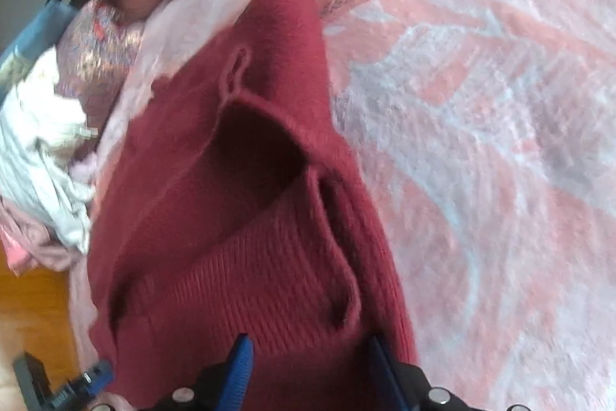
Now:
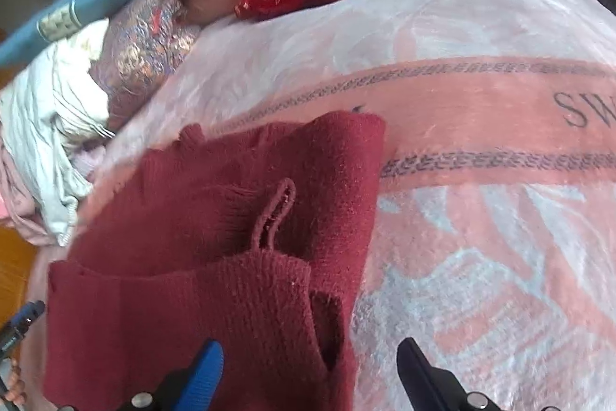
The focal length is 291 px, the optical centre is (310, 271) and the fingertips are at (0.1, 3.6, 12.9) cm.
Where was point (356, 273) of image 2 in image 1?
[324, 85]
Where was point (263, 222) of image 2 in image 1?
[227, 77]
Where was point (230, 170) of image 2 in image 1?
[197, 75]
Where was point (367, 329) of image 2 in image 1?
[352, 119]
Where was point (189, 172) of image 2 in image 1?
[166, 103]
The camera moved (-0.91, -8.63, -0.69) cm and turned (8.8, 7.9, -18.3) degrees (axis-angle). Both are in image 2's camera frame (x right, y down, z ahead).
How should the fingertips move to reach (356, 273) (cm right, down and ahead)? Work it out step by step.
Match in image 1: (324, 85)
Lens distortion: too large to triangulate
Depth ≈ 16.2 cm
Right of the camera = (x − centre x) × depth / focal length = (356 − 310) × 16.2 / 291 = 2.6 cm
Down from the camera = (y − centre y) × depth / focal length = (273 − 271) × 16.2 / 291 = 0.1 cm
Offset = (right, down, depth) − fingertips = (2.6, 0.1, 16.2) − (0.1, 3.6, 12.9) = (2.5, -3.5, 3.3) cm
Between the fingers? no
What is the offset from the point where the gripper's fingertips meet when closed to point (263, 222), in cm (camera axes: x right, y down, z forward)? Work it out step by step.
Match in image 1: (227, 77)
Lens distortion: too large to triangulate
Depth ≈ 17.2 cm
Right of the camera = (x − centre x) × depth / focal length = (263 − 310) × 17.2 / 291 = -2.8 cm
Down from the camera = (y − centre y) × depth / focal length = (222 − 271) × 17.2 / 291 = -2.9 cm
Offset = (right, down, depth) − fingertips = (-2.8, -2.9, 17.2) − (0.1, 3.6, 12.9) = (-2.9, -6.5, 4.3) cm
Between the fingers? no
